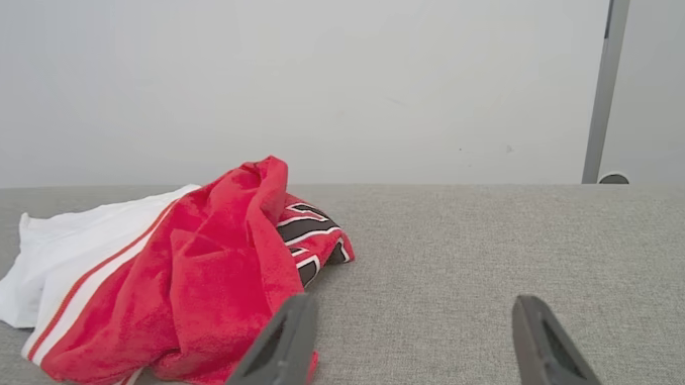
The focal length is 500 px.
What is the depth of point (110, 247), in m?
0.315
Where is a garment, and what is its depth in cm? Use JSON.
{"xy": [151, 280], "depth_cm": 25.5}
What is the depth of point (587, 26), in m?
0.597
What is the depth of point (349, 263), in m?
0.345
